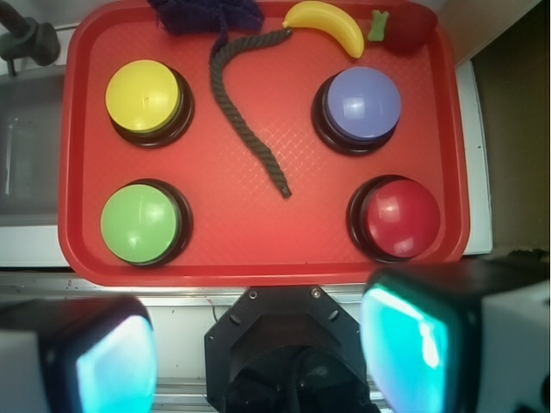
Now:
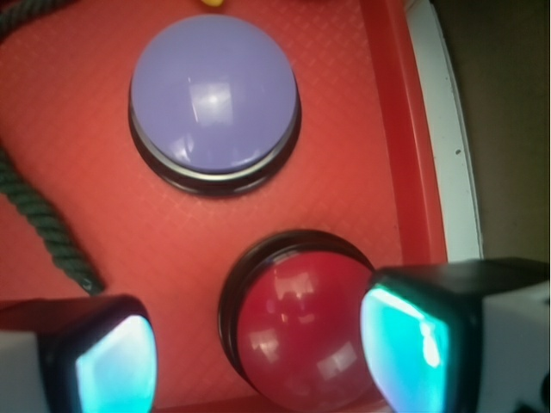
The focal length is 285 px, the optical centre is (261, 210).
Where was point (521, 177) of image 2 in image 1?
[512, 160]
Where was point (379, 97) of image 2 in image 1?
[436, 112]
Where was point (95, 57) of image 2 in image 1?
[292, 77]
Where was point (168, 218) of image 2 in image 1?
[324, 163]
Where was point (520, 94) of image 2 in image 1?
[513, 116]
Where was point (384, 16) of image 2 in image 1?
[443, 70]
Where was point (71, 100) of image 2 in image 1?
[279, 98]
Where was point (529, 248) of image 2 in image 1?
[515, 198]
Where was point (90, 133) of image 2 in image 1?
[288, 116]
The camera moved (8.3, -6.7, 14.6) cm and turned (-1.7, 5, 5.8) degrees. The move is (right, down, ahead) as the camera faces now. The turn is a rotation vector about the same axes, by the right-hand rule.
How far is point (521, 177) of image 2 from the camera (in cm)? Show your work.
Same point in image 1: (512, 160)
Lens distortion: too large to triangulate
Estimated depth ≈ 14.5 cm
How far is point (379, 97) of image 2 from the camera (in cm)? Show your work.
Same point in image 1: (436, 112)
Lens distortion: too large to triangulate
Estimated depth ≈ 16.5 cm
